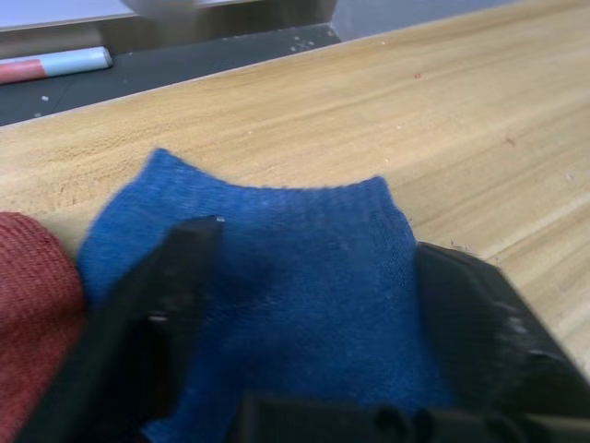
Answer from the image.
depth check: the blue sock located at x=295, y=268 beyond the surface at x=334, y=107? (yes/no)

No.

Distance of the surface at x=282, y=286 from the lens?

10 cm.

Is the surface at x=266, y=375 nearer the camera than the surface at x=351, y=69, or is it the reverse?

The surface at x=266, y=375.

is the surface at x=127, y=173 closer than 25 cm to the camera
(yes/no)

Yes.

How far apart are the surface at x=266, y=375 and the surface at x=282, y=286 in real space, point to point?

2 cm.

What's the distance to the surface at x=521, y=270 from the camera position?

13 cm.

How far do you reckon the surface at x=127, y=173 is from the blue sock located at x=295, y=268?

7 cm.

